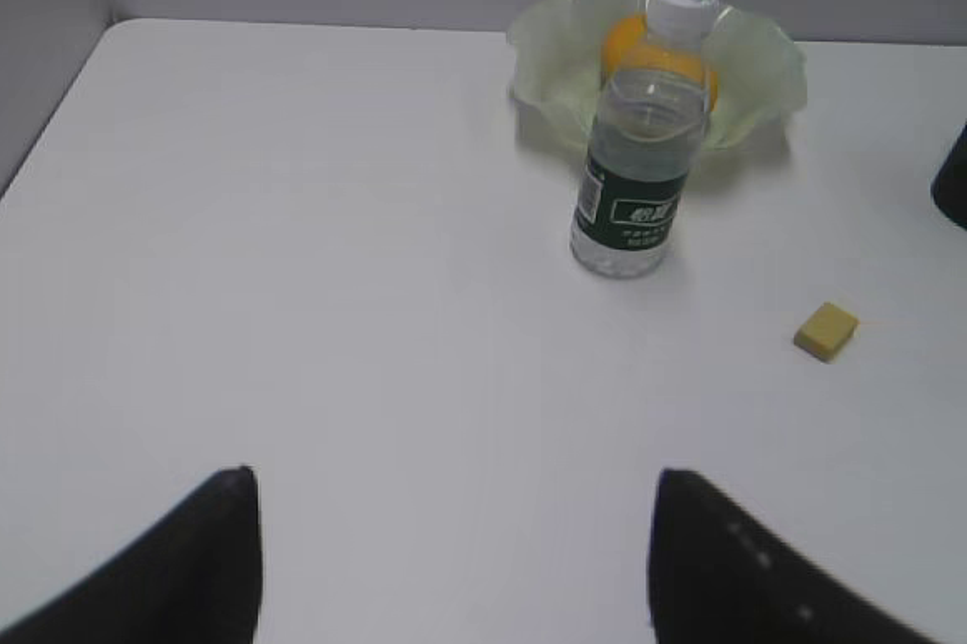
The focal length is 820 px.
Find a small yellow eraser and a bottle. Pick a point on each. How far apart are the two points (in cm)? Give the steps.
Small yellow eraser: pixel (824, 333), depth ≈ 45.9 cm
Bottle: pixel (651, 122), depth ≈ 42.7 cm
Offset across the image ≈ 15.2 cm
Depth offset = 45.9 - 42.7 = 3.2 cm
Distance = √(offset across the image² + depth offset²) = √(15.2² + 3.2²) = 15.5 cm
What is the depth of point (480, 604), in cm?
36.1
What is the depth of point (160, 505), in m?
0.391
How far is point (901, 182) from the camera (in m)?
0.574
